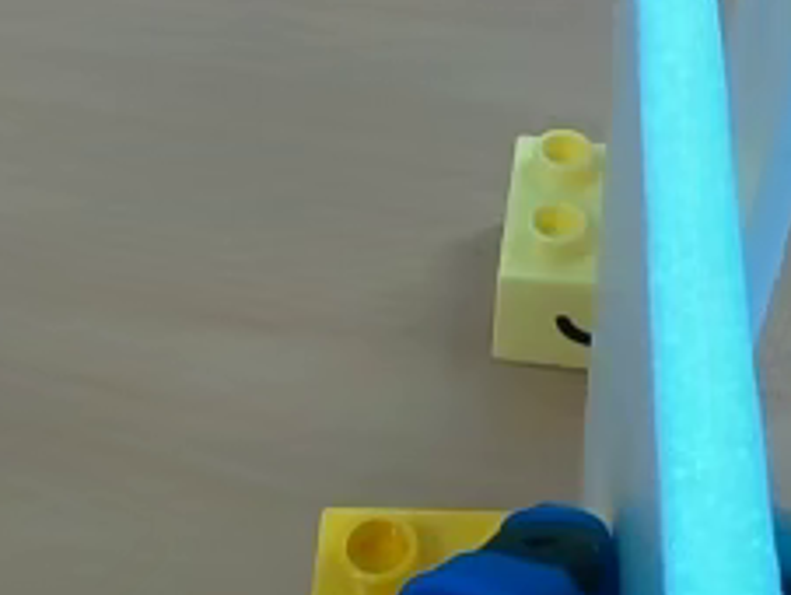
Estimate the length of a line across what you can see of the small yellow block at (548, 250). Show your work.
True span ≈ 3.7 cm
Edge pixels: (538, 366), (560, 132)
Span in pixels = √((560 − 538)² + (366 − 132)²) = 235 px
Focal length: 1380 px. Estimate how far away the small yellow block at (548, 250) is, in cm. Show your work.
Depth = focal length × true span ÷ span in pixels = 1380 × 3.7 ÷ 235 = 21.7 cm
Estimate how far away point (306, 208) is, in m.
0.23
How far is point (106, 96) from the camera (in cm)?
24.1
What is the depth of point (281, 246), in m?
0.23
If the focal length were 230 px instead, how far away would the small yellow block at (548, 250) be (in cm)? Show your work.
Depth = focal length × true span ÷ span in pixels = 230 × 3.7 ÷ 235 = 3.6 cm
